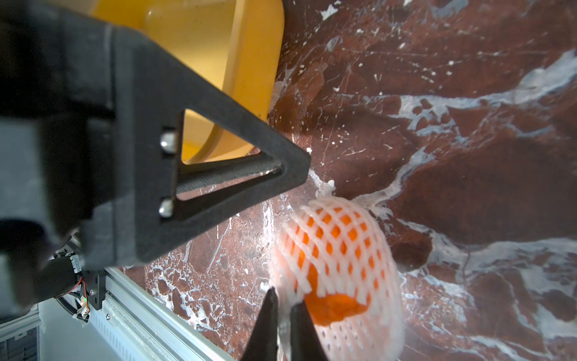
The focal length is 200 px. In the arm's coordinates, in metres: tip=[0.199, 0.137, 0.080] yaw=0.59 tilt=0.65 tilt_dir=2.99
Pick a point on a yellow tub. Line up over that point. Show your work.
Yellow tub: at (233, 60)
Where the gripper would land: (283, 297)
Offset right in the image ≈ -0.036 m
Offset up in the image ≈ 0.113 m
Image right, in the arm's axes = (cos(yaw), sin(yaw)) = (cos(0.59), sin(0.59)) = (0.831, 0.556)
Image up, in the arm's axes = (-sin(yaw), cos(yaw)) = (-0.556, 0.831)
Move = offset right × image right + offset up × image up = -0.036 × (0.831, 0.556) + 0.113 × (-0.556, 0.831) = (-0.093, 0.074) m
Goal = tip + move = (0.199, 0.137) + (-0.093, 0.074) = (0.106, 0.211) m
Length of the move = √((-0.093)² + 0.074²) = 0.119 m
Lined up already (within 0.02 m)? 0.119 ≥ 0.02, so no
